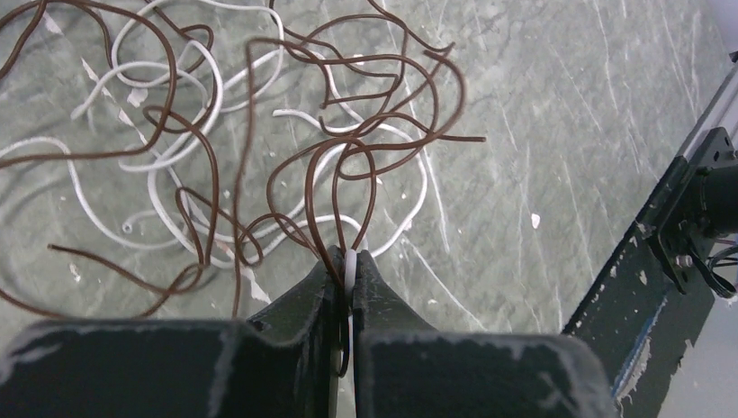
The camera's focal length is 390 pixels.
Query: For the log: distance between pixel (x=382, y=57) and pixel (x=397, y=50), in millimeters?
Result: approx 12 millimeters
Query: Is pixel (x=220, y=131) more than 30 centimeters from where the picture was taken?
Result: No.
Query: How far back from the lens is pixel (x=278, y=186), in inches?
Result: It's about 7.3 inches away.
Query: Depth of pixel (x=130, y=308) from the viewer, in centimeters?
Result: The camera is 15.1 centimeters from pixel (x=130, y=308).
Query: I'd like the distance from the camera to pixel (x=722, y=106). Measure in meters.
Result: Close to 0.442 meters.
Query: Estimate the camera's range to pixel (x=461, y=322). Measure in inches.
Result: It's 9.0 inches away.
